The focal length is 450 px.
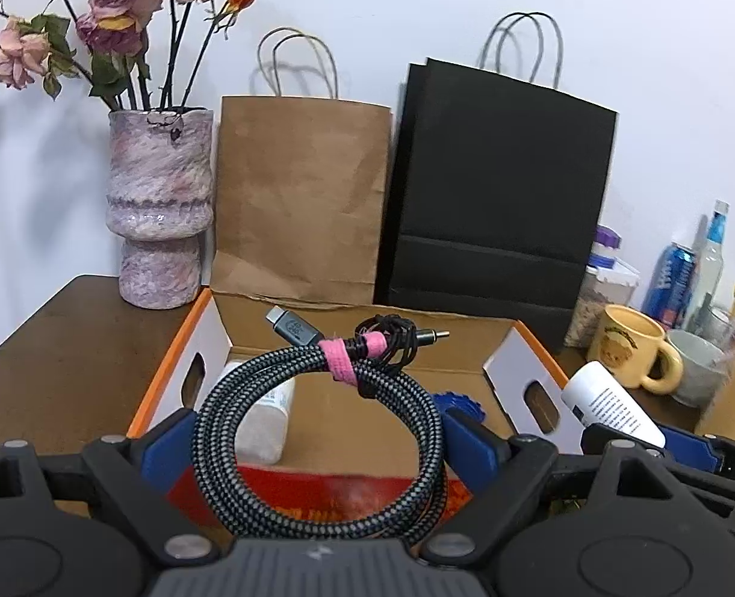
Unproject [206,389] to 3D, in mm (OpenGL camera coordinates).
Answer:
(-138, -78, -365)

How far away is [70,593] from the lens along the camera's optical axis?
0.127 ft

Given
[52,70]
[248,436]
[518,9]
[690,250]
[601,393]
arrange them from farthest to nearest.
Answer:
[690,250] → [518,9] → [52,70] → [248,436] → [601,393]

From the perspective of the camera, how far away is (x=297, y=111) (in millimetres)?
493

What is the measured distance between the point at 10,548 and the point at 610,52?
30.11 inches

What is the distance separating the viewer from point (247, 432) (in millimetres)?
313

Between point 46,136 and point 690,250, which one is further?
point 690,250

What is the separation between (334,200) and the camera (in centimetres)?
52.3

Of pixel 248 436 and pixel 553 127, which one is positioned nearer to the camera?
pixel 248 436

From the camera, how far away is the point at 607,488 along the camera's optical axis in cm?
7.5

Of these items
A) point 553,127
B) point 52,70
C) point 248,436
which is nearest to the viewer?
point 248,436

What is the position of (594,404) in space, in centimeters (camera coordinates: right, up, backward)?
(11.5, -5.2, -20.1)

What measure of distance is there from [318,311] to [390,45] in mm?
356

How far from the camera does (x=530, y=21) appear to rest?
511mm

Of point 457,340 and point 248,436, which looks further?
point 457,340

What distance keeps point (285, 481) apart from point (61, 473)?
0.174 meters

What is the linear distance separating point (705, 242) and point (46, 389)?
990 mm

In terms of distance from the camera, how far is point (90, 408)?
332 mm

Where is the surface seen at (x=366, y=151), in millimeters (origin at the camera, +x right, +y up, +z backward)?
(1, 174, -514)

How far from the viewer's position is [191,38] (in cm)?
48.3

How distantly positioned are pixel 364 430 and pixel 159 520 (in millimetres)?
333

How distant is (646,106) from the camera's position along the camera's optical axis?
56.8 cm

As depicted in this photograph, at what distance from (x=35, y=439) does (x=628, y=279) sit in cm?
70.5
